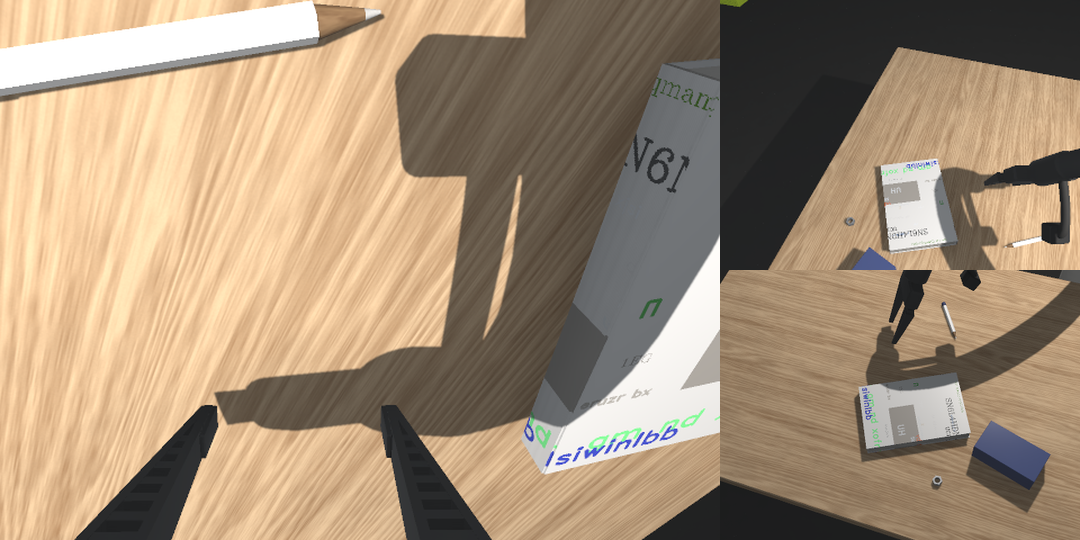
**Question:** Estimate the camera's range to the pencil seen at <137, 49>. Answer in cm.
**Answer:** ~10 centimeters.

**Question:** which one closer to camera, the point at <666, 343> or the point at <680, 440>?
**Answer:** The point at <666, 343>.

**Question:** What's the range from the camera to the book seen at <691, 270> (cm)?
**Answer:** ~18 centimeters.

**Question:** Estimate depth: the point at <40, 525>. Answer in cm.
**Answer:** ~21 centimeters.

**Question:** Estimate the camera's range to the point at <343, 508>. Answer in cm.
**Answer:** ~27 centimeters.

